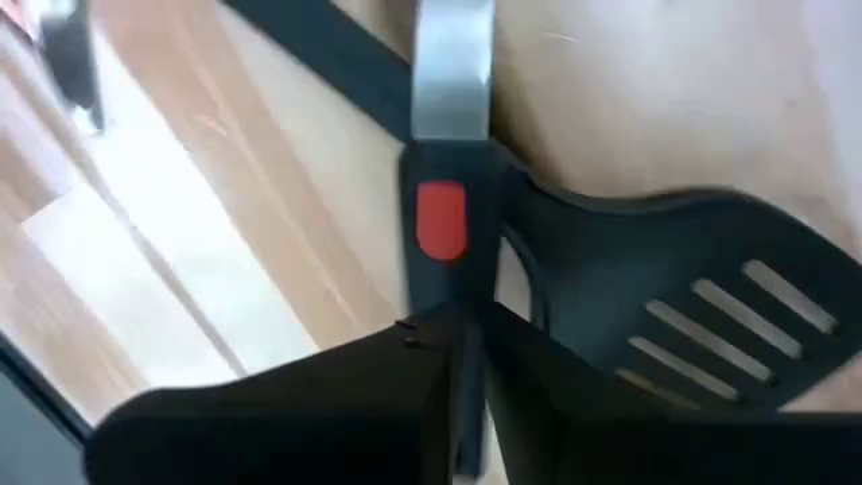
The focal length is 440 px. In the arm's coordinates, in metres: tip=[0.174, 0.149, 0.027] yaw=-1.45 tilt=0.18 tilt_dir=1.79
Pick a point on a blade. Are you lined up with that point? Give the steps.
Blade: at (453, 54)
Going straight down, the gripper lands at: (478, 294)
Error right in the image: about -0.011 m
Error up in the image: about 0.062 m
Image right, in the arm's axes = (cos(yaw), sin(yaw)) = (cos(-1.45), sin(-1.45)) = (0.121, -0.993)
Image up, in the arm's axes = (-sin(yaw), cos(yaw)) = (0.993, 0.121)
Move = error right * image right + error up * image up = -0.011 * (0.121, -0.993) + 0.062 * (0.993, 0.121) = (0.060, 0.018) m
New position = tip + move = (0.174, 0.149) + (0.060, 0.018) = (0.234, 0.167) m
Distance to move = sqrt(0.060^2 + 0.018^2) = 0.063 m
Lined up (within 0.02 m)? 0.063 >= 0.02, so no
